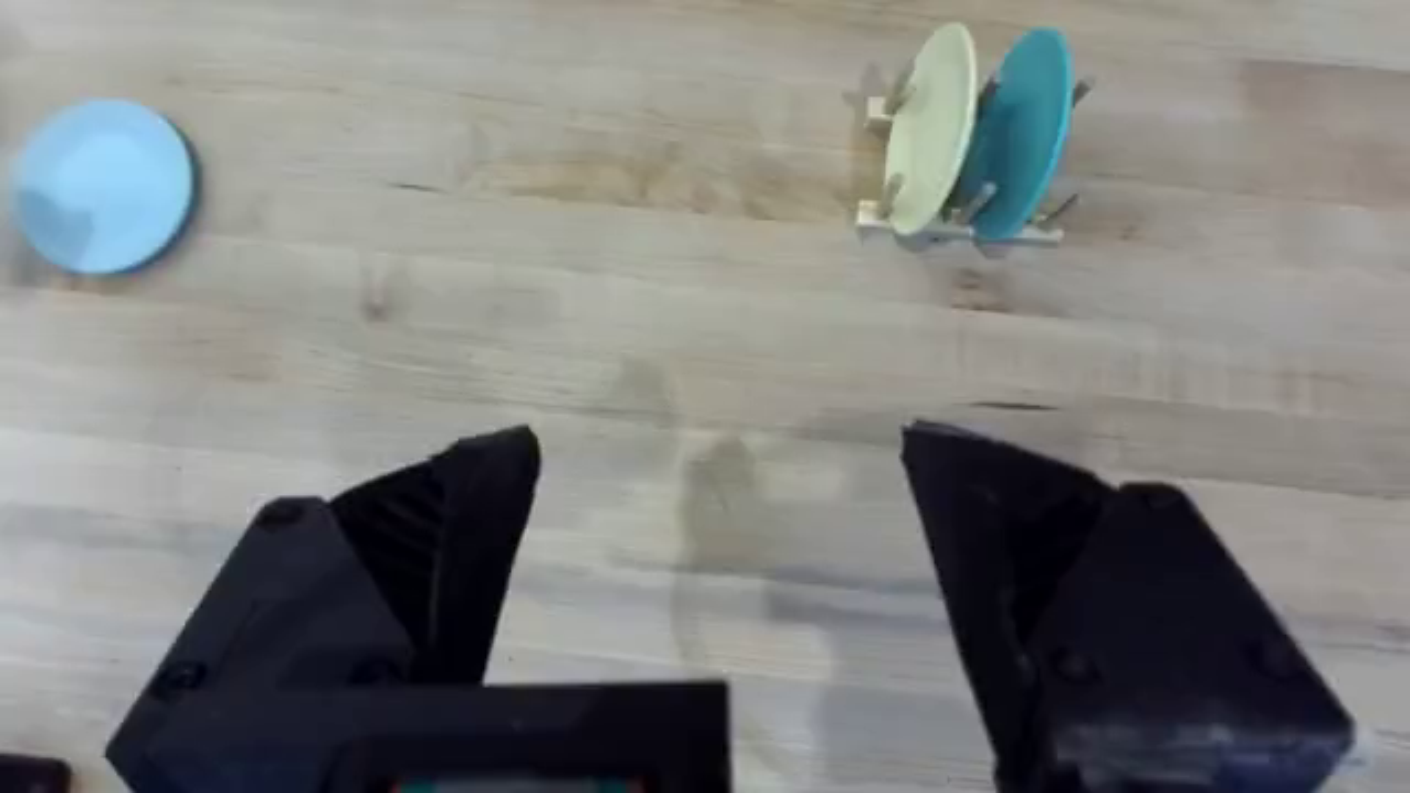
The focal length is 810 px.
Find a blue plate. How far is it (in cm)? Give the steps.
Position in the image: (104, 168)
Edge pixels: (95, 103), (113, 271)
Apparent size = √((113 - 95)² + (271 - 103)²) = 169 px
Physical size ≈ 11.4 cm
Depth = focal length × physical size / apparent size = 810 × 11.4 / 169 = 54.6 cm
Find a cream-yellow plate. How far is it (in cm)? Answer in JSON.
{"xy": [933, 124], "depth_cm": 44.5}
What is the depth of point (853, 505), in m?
0.497
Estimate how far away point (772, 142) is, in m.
0.520
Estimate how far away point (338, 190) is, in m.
0.522
